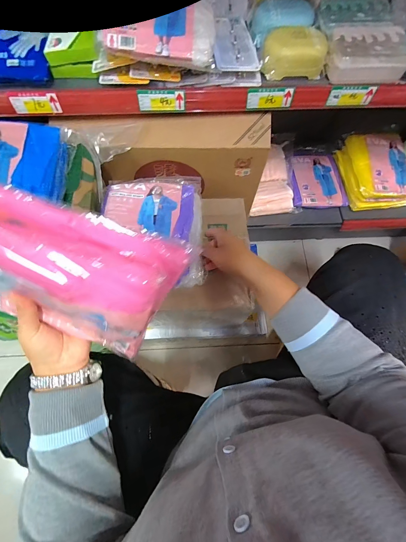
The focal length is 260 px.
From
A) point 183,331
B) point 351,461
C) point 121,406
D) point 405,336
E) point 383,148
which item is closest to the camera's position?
point 351,461

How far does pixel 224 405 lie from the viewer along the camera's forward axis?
0.367 m

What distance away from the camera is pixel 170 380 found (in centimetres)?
79.7

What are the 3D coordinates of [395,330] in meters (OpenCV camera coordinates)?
(0.335, 0.103, 0.447)

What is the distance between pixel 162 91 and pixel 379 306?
0.558m

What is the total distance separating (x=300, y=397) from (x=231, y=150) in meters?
0.480

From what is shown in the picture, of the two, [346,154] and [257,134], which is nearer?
[257,134]

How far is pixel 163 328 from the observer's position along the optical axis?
0.678 meters

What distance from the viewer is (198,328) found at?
0.671m

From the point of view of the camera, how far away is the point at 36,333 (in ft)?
0.939

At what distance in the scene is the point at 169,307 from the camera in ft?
1.609

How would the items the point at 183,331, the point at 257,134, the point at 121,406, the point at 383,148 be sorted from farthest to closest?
the point at 383,148
the point at 183,331
the point at 257,134
the point at 121,406

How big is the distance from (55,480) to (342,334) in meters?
0.373

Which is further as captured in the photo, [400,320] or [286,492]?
[400,320]

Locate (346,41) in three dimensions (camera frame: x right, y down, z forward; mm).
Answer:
(255, -406, 455)

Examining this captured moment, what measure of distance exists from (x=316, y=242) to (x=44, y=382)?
0.977 meters

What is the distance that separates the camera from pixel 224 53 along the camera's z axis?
463mm

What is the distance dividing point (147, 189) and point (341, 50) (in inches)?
16.65

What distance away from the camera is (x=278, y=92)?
0.487 meters

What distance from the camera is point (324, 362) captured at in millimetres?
338

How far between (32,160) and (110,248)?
0.334 metres

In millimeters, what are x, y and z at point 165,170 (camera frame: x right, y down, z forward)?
(-89, -235, 599)
